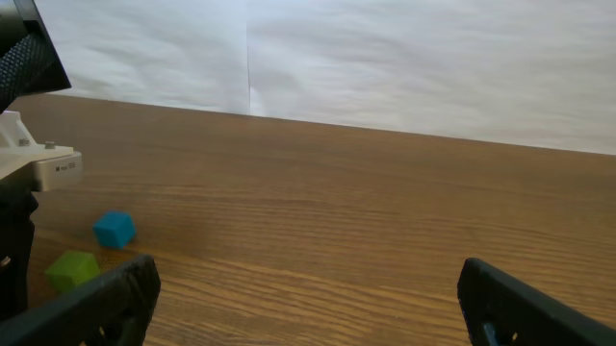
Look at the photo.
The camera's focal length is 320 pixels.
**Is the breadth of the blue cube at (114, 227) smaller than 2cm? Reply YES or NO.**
NO.

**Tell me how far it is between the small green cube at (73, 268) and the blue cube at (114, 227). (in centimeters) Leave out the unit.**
5.8

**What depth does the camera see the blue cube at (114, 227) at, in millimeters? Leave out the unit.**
322

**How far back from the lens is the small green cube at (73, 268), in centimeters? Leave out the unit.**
27.1

